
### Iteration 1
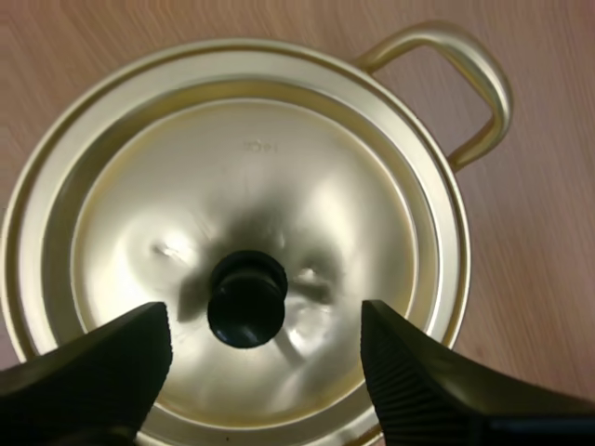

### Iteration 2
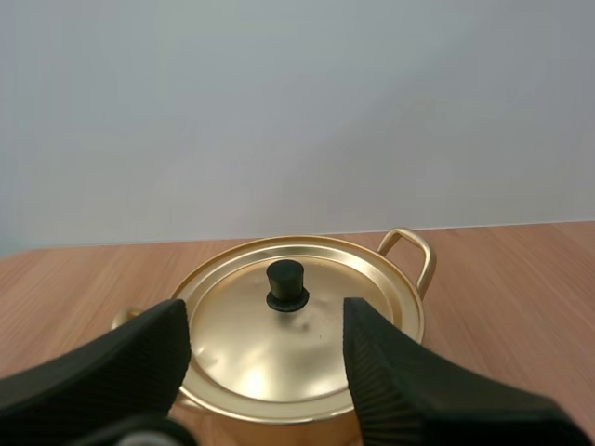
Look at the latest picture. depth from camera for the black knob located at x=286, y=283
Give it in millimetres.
220
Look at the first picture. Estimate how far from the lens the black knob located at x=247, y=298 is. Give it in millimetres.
111
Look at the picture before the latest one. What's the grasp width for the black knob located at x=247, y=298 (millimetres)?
23
